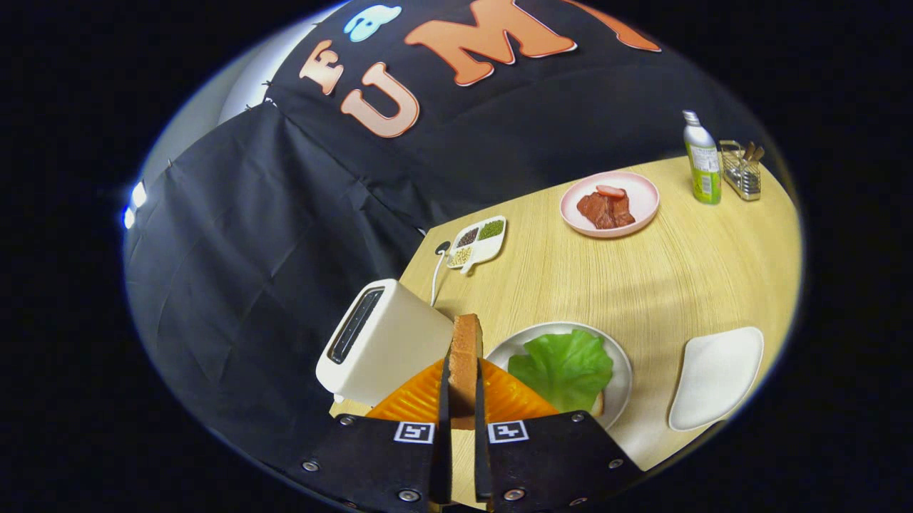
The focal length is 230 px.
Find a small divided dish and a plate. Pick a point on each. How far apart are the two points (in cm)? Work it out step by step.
Small divided dish: pixel (480, 237), depth ≈ 58.7 cm
Plate: pixel (625, 180), depth ≈ 38.8 cm
Offset across the image ≈ 33.9 cm
Depth offset = 58.7 − 38.8 = 19.9 cm
Total distance = √(offset across the image² + depth offset²) = √(33.9² + 19.9²) = 39.3 cm
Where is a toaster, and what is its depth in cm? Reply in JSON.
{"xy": [391, 337], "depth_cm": 29.9}
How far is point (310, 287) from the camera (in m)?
0.865
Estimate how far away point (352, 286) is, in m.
0.994
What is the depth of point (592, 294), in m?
0.304
